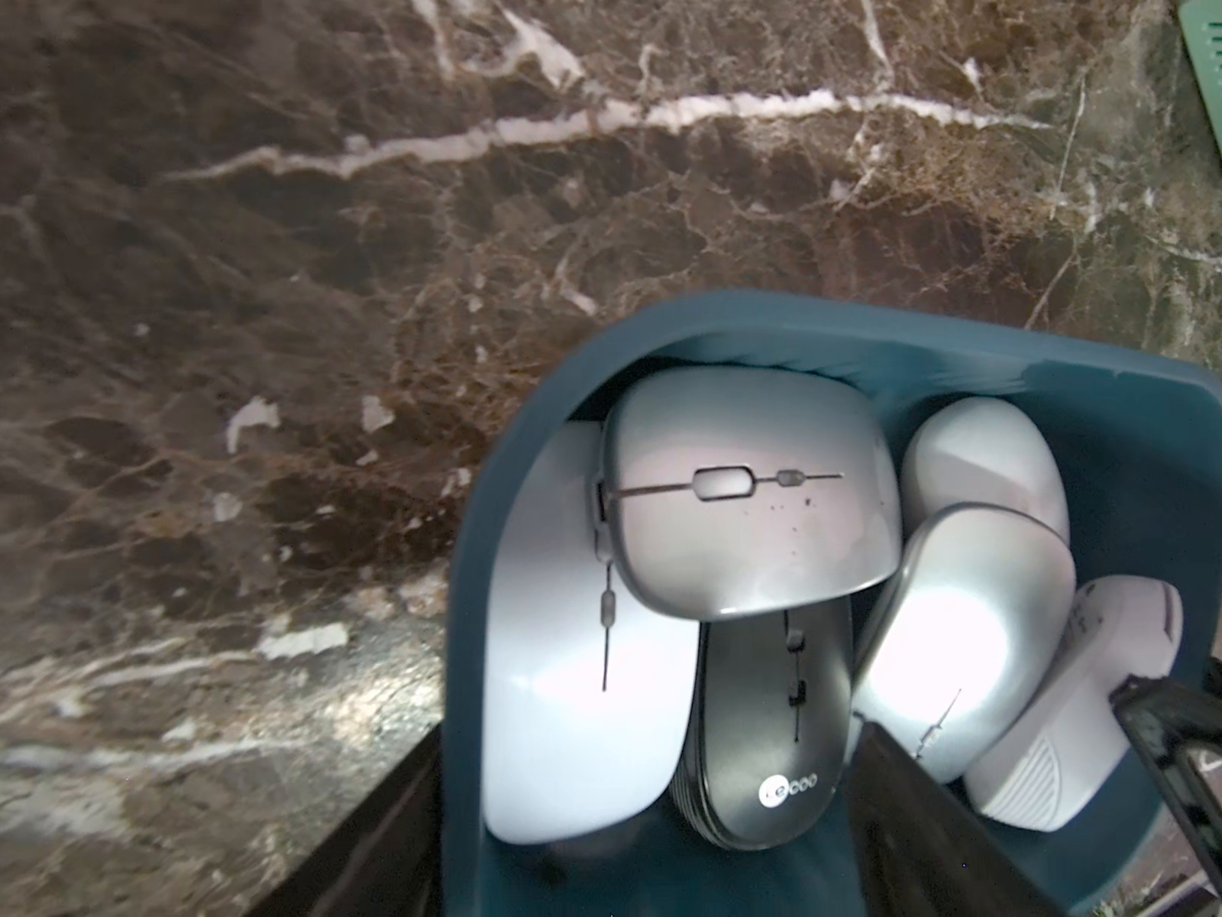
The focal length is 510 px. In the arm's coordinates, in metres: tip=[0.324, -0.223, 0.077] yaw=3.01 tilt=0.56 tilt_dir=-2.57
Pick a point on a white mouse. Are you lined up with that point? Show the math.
White mouse: at (586, 701)
Where the gripper would land: (619, 690)
Offset right in the image ≈ -0.007 m
Offset up in the image ≈ -0.001 m
Image right, in the arm's axes = (cos(yaw), sin(yaw)) = (cos(3.01), sin(3.01)) = (-0.991, 0.131)
Image up, in the arm's axes = (-sin(yaw), cos(yaw)) = (-0.131, -0.991)
Move = offset right × image right + offset up × image up = -0.007 × (-0.991, 0.131) + (-0.001) × (-0.131, -0.991) = (0.007, 0.000) m
Goal = tip + move = (0.324, -0.223) + (0.007, 0.000) = (0.331, -0.223) m
Distance to move = √(0.007² + 0.000²) = 0.007 m
Lined up (within 0.02 m)? 0.007 < 0.02, so yes
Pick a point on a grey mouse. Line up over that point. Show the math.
Grey mouse: at (749, 491)
Where the gripper would land: (619, 690)
Offset right in the image ≈ 0.029 m
Offset up in the image ≈ 0.040 m
Image right, in the arm's axes = (cos(yaw), sin(yaw)) = (cos(3.01), sin(3.01)) = (-0.991, 0.131)
Image up, in the arm's axes = (-sin(yaw), cos(yaw)) = (-0.131, -0.991)
Move = offset right × image right + offset up × image up = 0.029 × (-0.991, 0.131) + 0.040 × (-0.131, -0.991) = (-0.034, -0.036) m
Goal = tip + move = (0.324, -0.223) + (-0.034, -0.036) = (0.290, -0.259) m
Distance to move = √((-0.034)² + (-0.036)²) = 0.050 m
Already lined up (within 0.02 m)? 0.050 ≥ 0.02, so no
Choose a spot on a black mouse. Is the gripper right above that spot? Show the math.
Black mouse: at (760, 769)
Where the gripper would land: (619, 690)
Offset right in the image ≈ 0.041 m
Offset up in the image ≈ -0.032 m
Image right, in the arm's axes = (cos(yaw), sin(yaw)) = (cos(3.01), sin(3.01)) = (-0.991, 0.131)
Image up, in the arm's axes = (-sin(yaw), cos(yaw)) = (-0.131, -0.991)
Move = offset right × image right + offset up × image up = 0.041 × (-0.991, 0.131) + (-0.032) × (-0.131, -0.991) = (-0.036, 0.037) m
Goal = tip + move = (0.324, -0.223) + (-0.036, 0.037) = (0.288, -0.186) m
Distance to move = √((-0.036)² + 0.037²) = 0.052 m
Lined up (within 0.02 m)? 0.052 ≥ 0.02, so no
